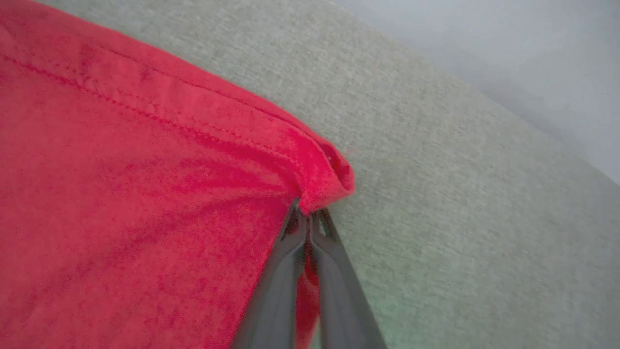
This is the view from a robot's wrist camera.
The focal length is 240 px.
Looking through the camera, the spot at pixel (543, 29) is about 19.3 cm away.
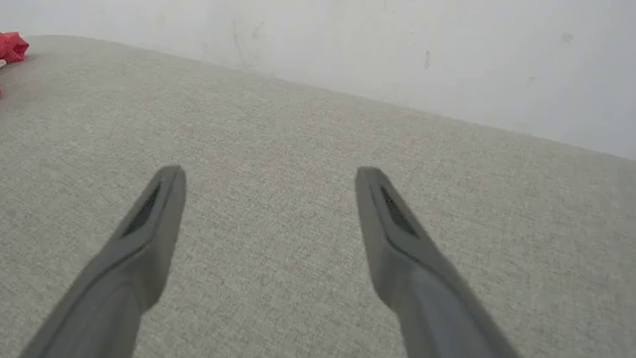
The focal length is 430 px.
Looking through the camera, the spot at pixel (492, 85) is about 47.4 cm away.
